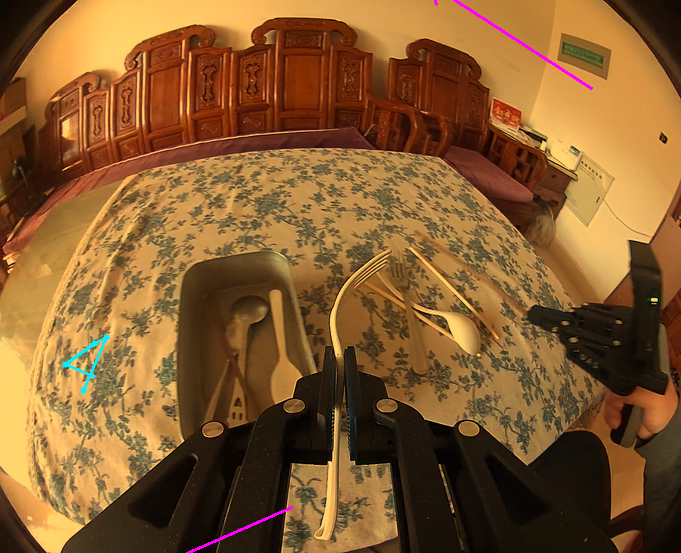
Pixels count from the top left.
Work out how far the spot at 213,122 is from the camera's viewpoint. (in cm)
approx. 98.4 centimetres
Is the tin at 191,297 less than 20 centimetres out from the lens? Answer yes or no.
no
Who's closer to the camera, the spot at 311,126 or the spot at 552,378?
the spot at 552,378
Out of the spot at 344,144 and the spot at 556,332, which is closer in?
the spot at 556,332
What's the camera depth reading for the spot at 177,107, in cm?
approx. 87.0 centimetres
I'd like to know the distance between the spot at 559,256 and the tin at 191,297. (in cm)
approx. 204.7 centimetres
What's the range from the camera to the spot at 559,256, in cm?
approx. 135.8 centimetres
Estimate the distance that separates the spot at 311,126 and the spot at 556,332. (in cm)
approx. 132.2 centimetres
